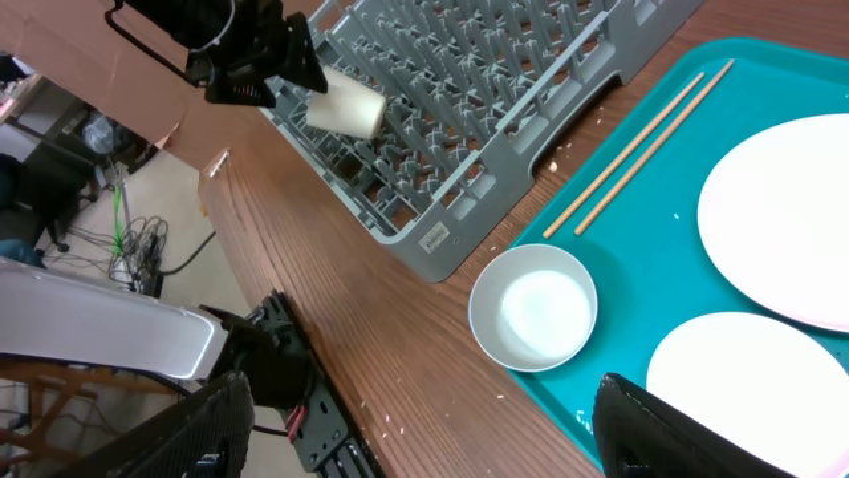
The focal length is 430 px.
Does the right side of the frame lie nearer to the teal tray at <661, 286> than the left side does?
Yes
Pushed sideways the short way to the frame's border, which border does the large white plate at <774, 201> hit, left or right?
Right
